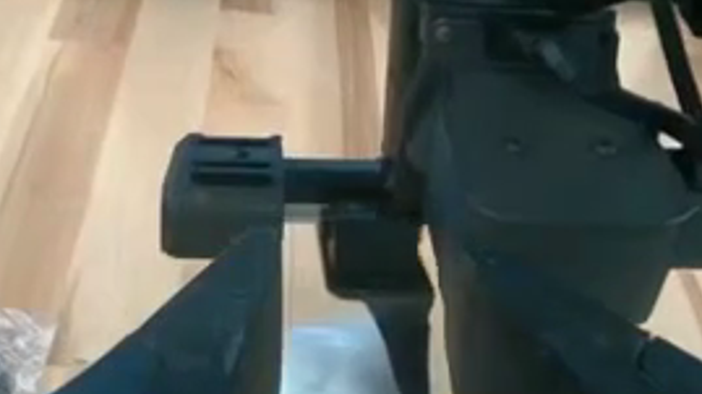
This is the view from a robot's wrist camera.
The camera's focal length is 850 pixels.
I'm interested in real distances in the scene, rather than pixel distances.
point <105, 97> distance from point <403, 293> - 222mm.
nearest to cam (point <87, 254>|point <632, 110>) - Point <632, 110>.
3D dist point <110, 152> to point <87, 254> - 59mm.
